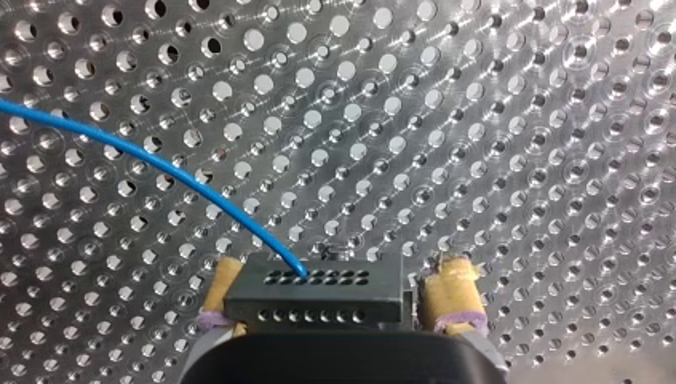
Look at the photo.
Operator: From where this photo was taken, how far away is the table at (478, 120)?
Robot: 24.3 cm from the camera.
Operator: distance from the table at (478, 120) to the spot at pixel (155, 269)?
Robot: Estimated: 19.0 cm.
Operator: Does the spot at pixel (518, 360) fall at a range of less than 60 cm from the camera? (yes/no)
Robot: Yes
